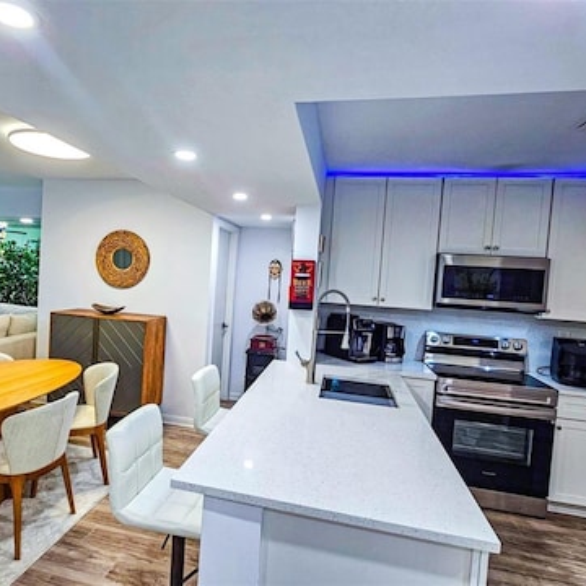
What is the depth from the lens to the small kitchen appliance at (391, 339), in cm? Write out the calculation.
Edges: (392, 322), (393, 362)
True size across the line of sight ≈ 32.0 cm
Apparent size = sqrt((393 - 392)^2 + (362 - 322)^2) = 40 px
Focal length ≈ 440 px
Depth = focal length * true size / apparent size = 440 * 32.0 / 40 = 352.0 cm
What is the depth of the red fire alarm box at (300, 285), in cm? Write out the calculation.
Edges: (303, 259), (300, 310)
True size across the line of sight ≈ 37.6 cm
Apparent size = sqrt((303 - 300)^2 + (310 - 259)^2) = 51 px
Depth = focal length * true size / apparent size = 440 * 37.6 / 51 = 324.4 cm
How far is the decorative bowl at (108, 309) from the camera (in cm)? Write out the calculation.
Edges: (91, 305), (124, 309)
True size across the line of sight ≈ 32.1 cm
Apparent size = sqrt((124 - 91)^2 + (309 - 305)^2) = 33 px
Depth = focal length * true size / apparent size = 440 * 32.1 / 33 = 428.0 cm
